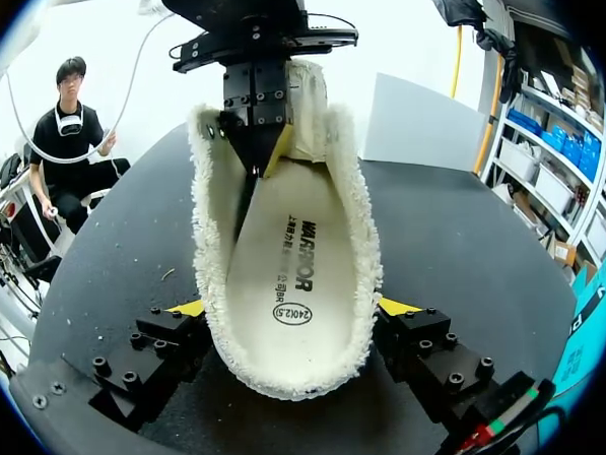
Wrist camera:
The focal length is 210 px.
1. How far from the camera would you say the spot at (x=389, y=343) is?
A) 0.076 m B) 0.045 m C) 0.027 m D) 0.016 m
A
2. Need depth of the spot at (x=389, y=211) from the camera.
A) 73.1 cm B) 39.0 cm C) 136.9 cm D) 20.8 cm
D
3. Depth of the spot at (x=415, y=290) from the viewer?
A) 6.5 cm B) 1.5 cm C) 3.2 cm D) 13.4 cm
D
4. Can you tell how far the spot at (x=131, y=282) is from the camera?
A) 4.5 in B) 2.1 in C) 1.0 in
A
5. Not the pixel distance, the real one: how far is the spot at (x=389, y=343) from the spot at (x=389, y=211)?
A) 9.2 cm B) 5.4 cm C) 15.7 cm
C
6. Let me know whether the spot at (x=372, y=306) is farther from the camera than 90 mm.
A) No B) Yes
A
